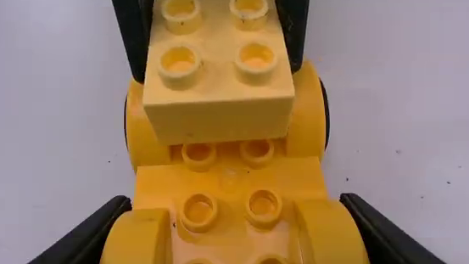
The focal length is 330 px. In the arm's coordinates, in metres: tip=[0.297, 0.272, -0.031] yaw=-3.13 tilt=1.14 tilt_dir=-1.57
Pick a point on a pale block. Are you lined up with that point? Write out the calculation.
Pale block: pixel (219, 120)
Where the gripper would land if it went straight down: (239, 214)
Gap right in the picture ≈ -0.004 m
Gap up in the picture ≈ 0.010 m
Picture right, in the arm's axes = (cos(yaw), sin(yaw)) = (cos(-3.13), sin(-3.13)) = (-1.000, -0.012)
Picture up, in the arm's axes = (-sin(yaw), cos(yaw)) = (0.012, -1.000)
Move = gap right × picture right + gap up × picture up = -0.004 × (-1.000, -0.012) + 0.010 × (0.012, -1.000) = (0.004, -0.010) m
Target = tip + move = (0.297, 0.272) + (0.004, -0.010) = (0.301, 0.262) m
Length of the move = √(0.004² + (-0.010)²) = 0.011 m
Lined up (within 0.02 m)? 0.011 < 0.02, so yes
